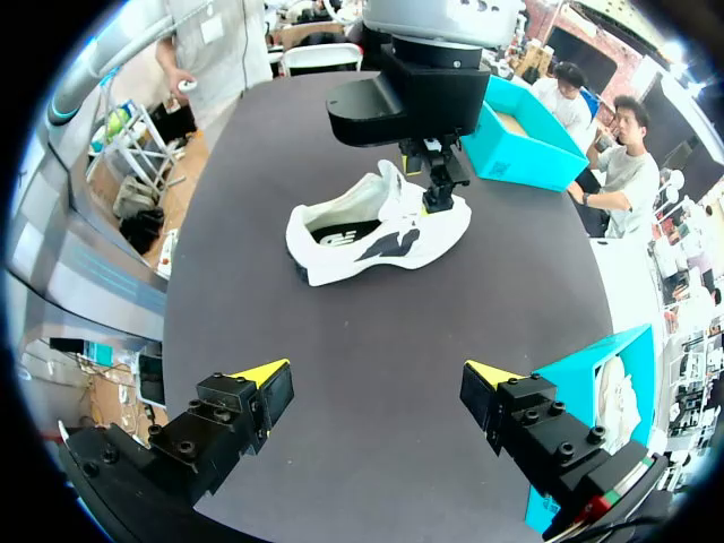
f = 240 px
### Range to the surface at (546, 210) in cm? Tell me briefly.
Around 45.6 cm.

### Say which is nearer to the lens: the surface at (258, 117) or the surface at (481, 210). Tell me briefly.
The surface at (481, 210), it seems.

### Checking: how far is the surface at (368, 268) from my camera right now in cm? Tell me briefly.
Roughly 36.6 cm.

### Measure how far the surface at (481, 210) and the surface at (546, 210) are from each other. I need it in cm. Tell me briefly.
Looks like 20.9 cm.

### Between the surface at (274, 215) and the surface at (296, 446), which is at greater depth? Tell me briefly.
It would be the surface at (274, 215).

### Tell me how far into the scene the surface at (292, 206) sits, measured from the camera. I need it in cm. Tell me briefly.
About 39.6 cm.

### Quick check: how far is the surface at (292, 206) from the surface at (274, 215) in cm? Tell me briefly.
Around 3.7 cm, point to point.

